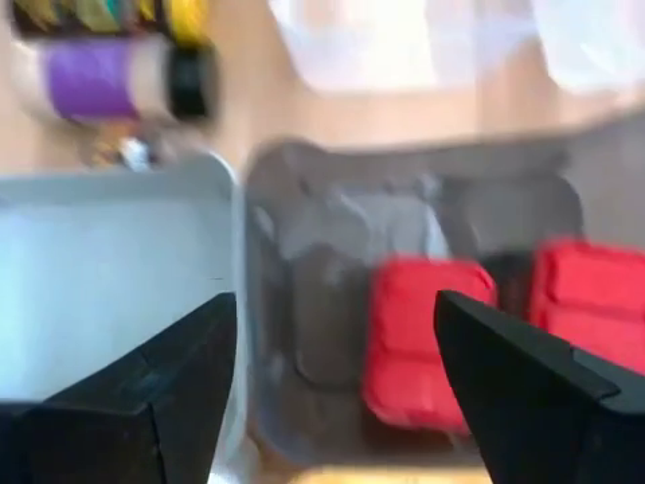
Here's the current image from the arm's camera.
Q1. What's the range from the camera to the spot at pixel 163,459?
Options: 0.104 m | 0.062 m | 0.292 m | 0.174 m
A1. 0.062 m

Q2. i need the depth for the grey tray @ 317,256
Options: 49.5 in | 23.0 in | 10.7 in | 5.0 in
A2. 10.7 in

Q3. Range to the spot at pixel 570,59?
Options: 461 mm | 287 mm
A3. 287 mm

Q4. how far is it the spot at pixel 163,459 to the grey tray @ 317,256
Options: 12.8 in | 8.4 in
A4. 8.4 in

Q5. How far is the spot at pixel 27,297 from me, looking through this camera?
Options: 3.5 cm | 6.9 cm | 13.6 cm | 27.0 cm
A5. 27.0 cm

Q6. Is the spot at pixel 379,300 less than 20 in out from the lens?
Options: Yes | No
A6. Yes

